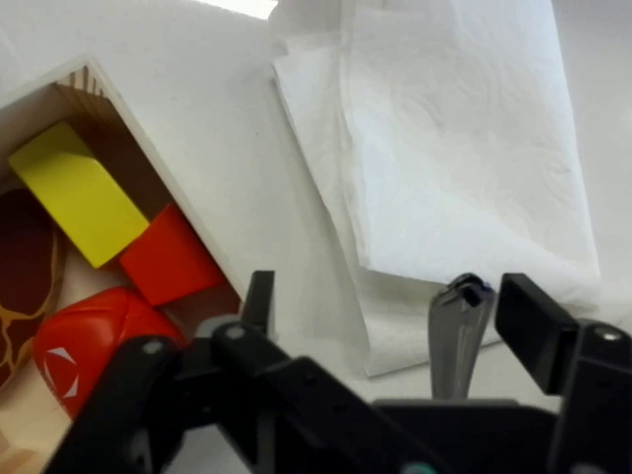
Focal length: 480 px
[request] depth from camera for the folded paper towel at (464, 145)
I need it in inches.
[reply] Looks like 10.1 inches.
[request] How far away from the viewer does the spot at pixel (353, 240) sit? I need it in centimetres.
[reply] That's 22.9 centimetres.
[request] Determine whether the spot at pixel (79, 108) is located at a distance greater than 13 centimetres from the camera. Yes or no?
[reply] Yes.
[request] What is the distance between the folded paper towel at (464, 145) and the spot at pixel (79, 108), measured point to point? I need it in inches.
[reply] The distance is about 7.3 inches.
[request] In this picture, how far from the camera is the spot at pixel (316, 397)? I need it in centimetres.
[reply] I'd say 8.8 centimetres.
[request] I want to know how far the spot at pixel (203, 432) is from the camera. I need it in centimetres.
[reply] 23.2 centimetres, roughly.
